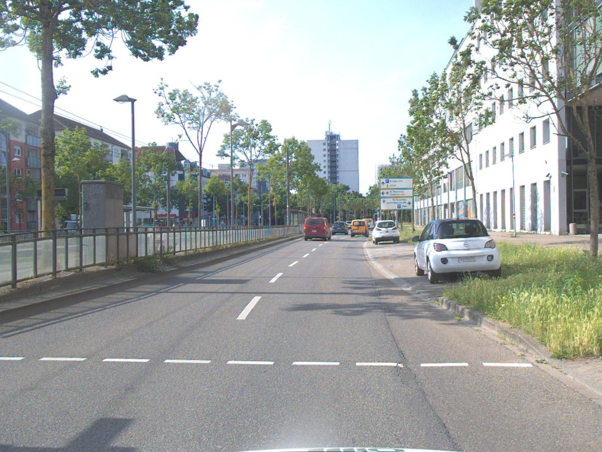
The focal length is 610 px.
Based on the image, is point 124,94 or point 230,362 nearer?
point 230,362

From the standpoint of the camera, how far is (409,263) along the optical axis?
67.3 feet

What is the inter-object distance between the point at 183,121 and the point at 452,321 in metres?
20.0

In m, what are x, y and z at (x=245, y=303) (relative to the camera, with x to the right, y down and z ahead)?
(-1.04, 1.38, 11.42)

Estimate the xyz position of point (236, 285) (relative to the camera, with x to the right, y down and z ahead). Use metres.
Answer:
(-1.55, 1.36, 14.71)

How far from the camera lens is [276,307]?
1089cm

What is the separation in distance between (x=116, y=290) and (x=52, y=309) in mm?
2761

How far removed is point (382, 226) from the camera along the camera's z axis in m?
40.2

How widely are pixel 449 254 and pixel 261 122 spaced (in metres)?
25.3

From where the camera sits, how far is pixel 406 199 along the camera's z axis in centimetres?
5032

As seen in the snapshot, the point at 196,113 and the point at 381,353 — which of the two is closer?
the point at 381,353

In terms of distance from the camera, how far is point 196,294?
1302 cm

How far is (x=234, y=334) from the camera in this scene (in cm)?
840

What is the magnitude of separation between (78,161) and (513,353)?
37438 millimetres

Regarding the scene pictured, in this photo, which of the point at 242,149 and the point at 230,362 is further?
the point at 242,149

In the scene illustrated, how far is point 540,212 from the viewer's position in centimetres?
3717

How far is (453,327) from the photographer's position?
28.2 feet

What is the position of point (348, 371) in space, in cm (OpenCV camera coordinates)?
(51, 148, 650)

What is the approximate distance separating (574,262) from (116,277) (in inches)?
419

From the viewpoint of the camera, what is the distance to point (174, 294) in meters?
13.0

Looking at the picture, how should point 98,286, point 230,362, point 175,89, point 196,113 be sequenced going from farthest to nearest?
point 196,113, point 175,89, point 98,286, point 230,362

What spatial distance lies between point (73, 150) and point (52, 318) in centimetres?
3067

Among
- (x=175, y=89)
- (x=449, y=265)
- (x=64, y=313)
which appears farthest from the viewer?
(x=175, y=89)
